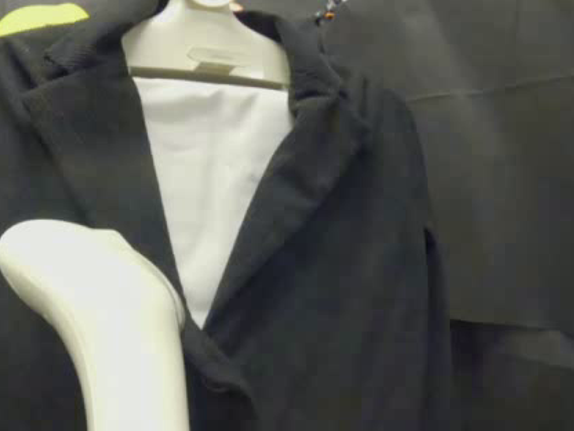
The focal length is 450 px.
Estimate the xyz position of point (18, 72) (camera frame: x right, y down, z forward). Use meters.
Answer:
(-0.169, -0.128, 0.256)

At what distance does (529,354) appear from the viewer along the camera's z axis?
516mm

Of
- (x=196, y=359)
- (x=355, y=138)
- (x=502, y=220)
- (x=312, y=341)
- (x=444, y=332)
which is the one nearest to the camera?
(x=196, y=359)

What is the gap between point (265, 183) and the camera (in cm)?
31.0

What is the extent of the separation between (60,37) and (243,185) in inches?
7.45

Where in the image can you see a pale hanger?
(207,37)

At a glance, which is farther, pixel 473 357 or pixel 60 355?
pixel 473 357

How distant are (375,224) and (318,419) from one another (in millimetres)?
177

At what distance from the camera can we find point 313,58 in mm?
369

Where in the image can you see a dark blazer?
(320,347)

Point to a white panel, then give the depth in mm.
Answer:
[211,184], 306 mm

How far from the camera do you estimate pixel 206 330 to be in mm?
269

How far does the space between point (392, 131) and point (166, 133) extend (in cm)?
21.2

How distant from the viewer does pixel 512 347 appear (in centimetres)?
54.0

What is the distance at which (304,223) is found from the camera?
0.313 m

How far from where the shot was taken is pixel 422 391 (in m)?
0.344

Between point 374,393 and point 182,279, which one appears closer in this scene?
point 182,279

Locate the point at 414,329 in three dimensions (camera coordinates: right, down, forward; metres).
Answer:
(0.112, 0.101, 0.355)

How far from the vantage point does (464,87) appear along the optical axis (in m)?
0.672

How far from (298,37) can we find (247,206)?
19.9 cm
